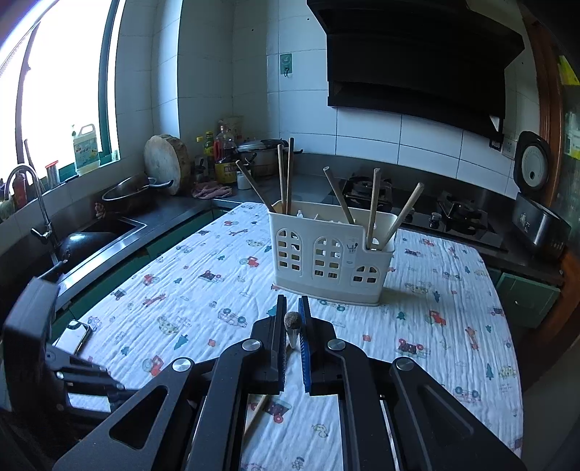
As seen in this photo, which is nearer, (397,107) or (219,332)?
(219,332)

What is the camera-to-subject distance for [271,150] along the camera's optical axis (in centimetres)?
104.8

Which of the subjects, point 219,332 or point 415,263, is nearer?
point 219,332

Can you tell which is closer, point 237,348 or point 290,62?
point 237,348

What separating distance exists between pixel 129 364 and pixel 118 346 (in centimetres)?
4.8

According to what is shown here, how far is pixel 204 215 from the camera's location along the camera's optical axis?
868 mm

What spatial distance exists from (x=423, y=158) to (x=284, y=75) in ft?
2.779

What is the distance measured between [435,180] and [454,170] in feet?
0.413

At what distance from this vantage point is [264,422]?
0.194 metres

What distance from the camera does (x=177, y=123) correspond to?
0.874m

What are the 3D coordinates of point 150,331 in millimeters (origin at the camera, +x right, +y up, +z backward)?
(-228, -139, -297)

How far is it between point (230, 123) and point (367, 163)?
806 mm

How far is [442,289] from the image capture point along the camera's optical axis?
369mm

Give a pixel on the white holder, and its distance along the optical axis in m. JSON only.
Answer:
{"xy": [328, 253], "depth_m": 0.323}

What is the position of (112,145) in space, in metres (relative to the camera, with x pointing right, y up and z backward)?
(-0.949, 0.544, -0.826)

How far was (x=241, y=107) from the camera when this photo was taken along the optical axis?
1.151m

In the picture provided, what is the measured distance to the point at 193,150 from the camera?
1.001m

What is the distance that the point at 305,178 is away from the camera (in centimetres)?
109.7
